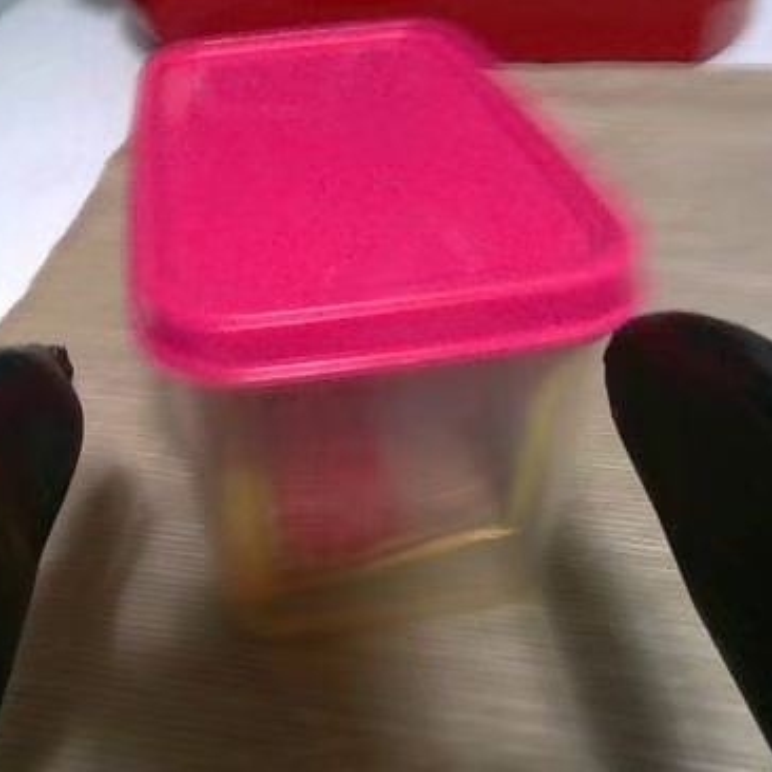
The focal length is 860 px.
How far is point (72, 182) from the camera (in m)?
0.284
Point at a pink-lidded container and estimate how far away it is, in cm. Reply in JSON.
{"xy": [382, 271], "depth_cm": 11.0}
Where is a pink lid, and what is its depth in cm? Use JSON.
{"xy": [353, 207], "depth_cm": 12.4}
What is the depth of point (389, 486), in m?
0.133
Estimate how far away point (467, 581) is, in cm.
14.3
